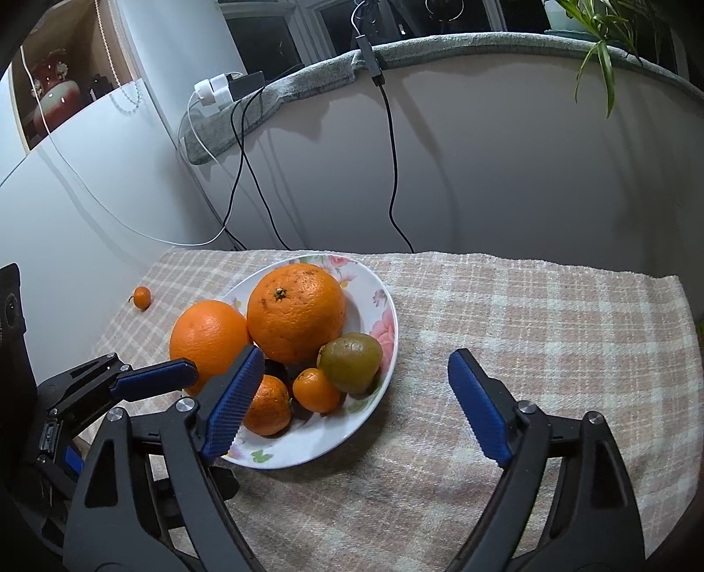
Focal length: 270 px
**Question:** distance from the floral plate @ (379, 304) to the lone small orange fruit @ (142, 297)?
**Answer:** 40 cm

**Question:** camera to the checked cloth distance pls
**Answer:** 16 cm

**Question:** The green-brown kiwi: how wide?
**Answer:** 3 cm

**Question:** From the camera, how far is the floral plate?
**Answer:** 18 cm

